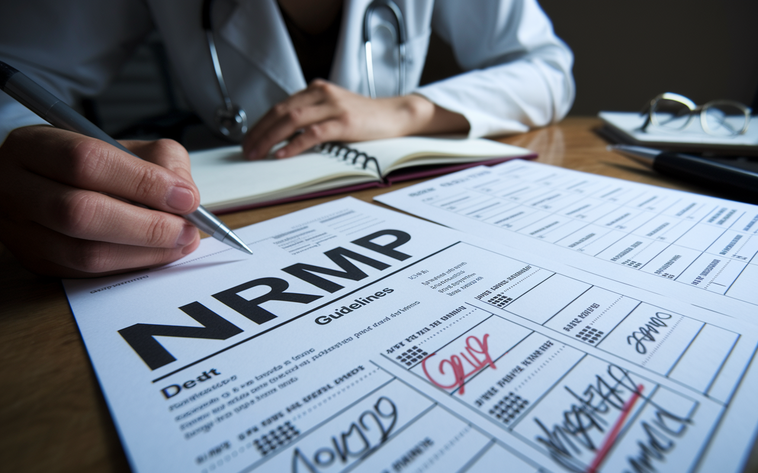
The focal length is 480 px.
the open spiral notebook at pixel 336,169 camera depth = 39.1 cm
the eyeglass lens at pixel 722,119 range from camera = 57.4 cm
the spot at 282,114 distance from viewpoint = 46.4 cm
